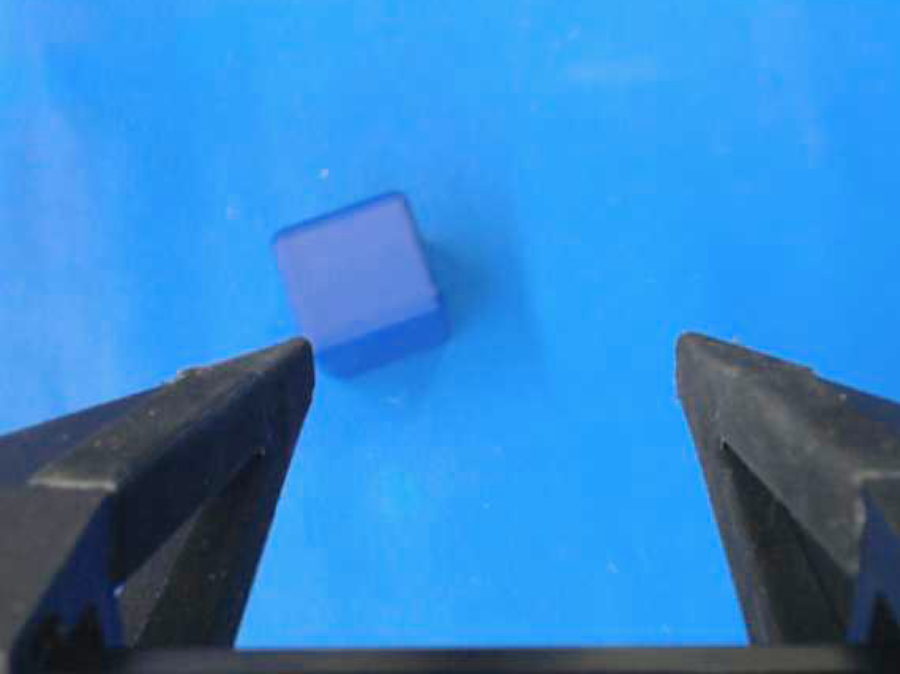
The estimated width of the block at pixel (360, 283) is 3.9 cm.
